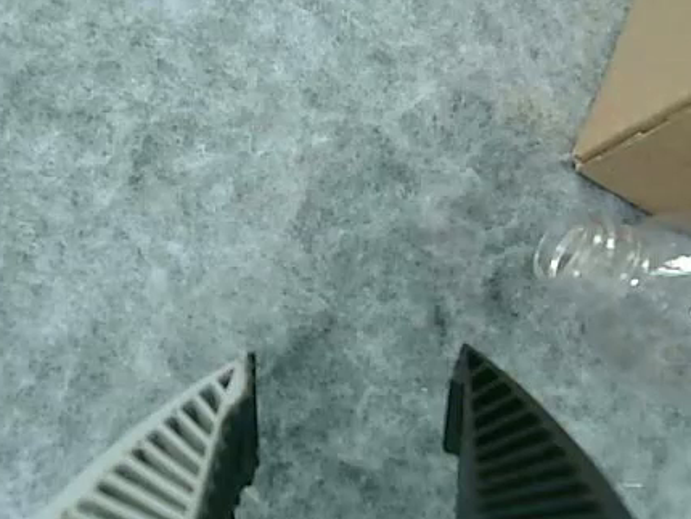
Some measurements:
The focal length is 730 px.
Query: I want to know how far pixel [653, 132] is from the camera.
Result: around 6.5 inches
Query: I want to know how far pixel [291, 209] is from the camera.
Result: around 7.1 inches
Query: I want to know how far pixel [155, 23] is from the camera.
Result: around 7.1 inches
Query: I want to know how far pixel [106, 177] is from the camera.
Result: around 6.8 inches
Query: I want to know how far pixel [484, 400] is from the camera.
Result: around 5.0 inches
